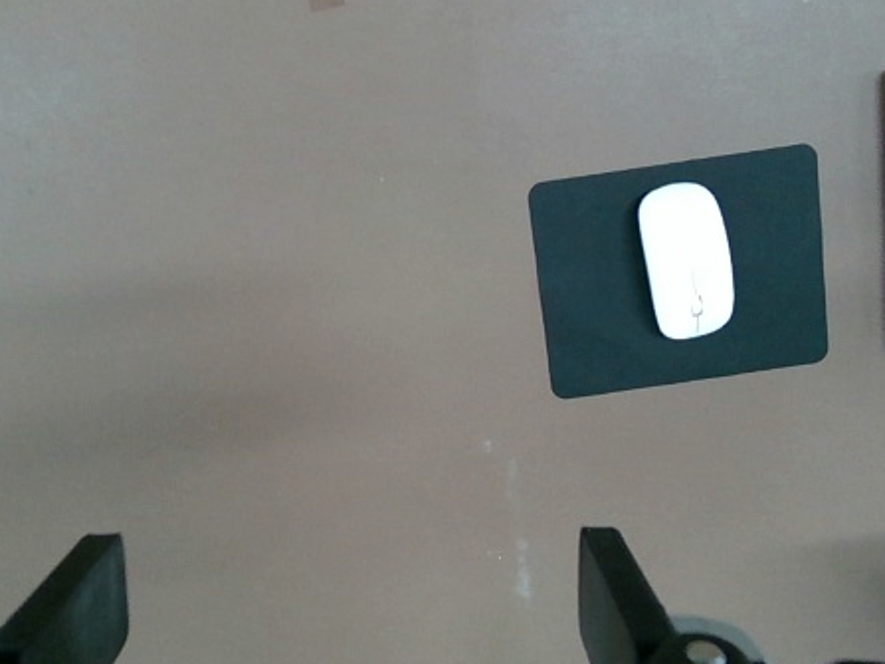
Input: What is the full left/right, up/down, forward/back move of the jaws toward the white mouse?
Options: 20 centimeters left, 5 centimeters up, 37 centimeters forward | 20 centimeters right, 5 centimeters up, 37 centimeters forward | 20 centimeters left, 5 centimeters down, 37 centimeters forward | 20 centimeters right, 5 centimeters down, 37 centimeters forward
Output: 20 centimeters right, 5 centimeters up, 37 centimeters forward
